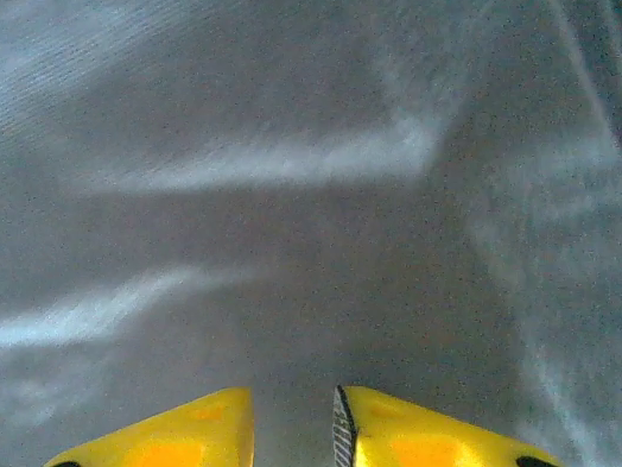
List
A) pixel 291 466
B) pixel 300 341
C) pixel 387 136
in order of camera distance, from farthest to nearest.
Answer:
pixel 291 466 > pixel 300 341 > pixel 387 136

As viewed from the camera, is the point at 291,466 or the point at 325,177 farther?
the point at 291,466

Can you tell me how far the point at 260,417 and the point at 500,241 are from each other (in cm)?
7.6

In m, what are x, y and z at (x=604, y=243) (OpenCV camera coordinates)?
(0.049, 0.002, 0.080)

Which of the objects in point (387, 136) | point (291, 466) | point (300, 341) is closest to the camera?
point (387, 136)

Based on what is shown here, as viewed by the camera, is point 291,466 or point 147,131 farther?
point 291,466

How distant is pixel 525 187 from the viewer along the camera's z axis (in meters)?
0.078

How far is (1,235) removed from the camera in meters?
0.106

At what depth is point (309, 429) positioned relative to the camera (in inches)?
4.68

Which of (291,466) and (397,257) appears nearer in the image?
(397,257)

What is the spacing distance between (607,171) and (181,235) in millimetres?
77

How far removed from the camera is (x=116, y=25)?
7.7cm

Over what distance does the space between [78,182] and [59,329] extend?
0.048 m

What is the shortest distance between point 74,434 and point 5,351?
36 millimetres

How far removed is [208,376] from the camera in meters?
0.117

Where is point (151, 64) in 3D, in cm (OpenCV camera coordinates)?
(-2.8, -2.9, 7.9)

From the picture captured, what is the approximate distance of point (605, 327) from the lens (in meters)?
0.088

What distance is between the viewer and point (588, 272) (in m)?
0.083

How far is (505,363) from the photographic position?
9.6 centimetres

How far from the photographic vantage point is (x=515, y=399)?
0.101 meters

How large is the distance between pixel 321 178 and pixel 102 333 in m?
0.073

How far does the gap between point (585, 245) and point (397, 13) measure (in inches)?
1.95

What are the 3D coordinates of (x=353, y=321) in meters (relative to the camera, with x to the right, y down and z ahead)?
(0.009, 0.018, 0.098)
